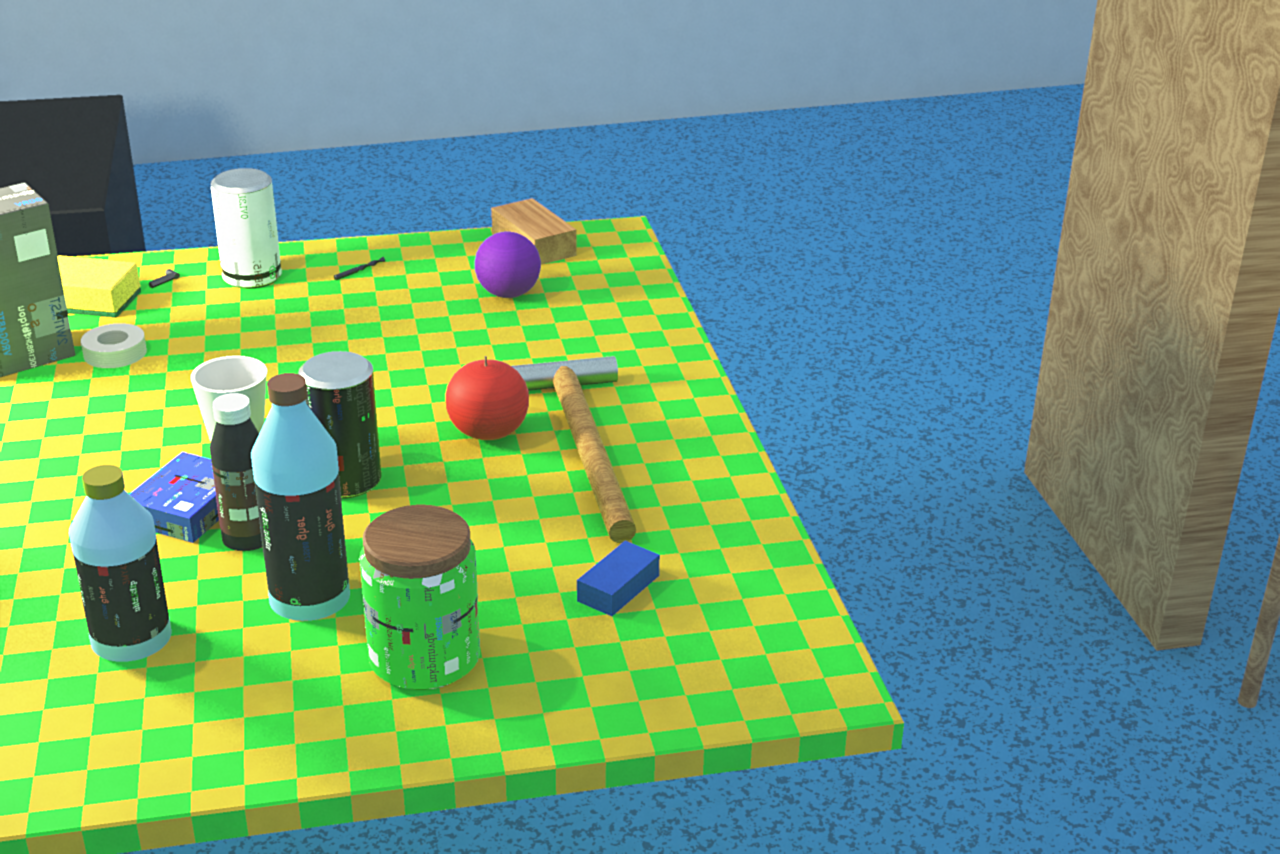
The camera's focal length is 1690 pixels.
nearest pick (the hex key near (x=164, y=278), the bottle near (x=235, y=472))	The bottle
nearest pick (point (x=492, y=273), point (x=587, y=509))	Point (x=587, y=509)
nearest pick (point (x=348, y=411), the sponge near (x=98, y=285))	Point (x=348, y=411)
